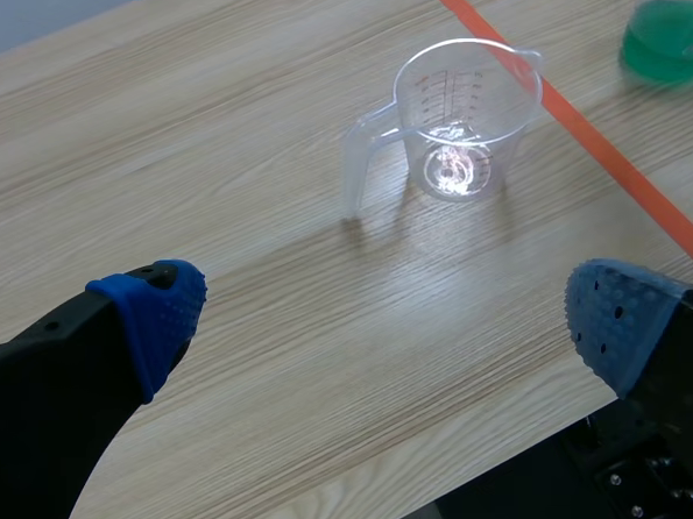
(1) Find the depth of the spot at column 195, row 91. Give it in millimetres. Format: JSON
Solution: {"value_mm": 448}
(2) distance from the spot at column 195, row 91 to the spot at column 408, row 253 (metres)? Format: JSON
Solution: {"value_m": 0.274}
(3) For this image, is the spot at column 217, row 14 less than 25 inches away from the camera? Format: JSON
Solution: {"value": true}
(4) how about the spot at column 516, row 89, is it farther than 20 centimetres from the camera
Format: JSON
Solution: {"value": true}
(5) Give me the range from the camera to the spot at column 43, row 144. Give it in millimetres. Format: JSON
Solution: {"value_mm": 440}
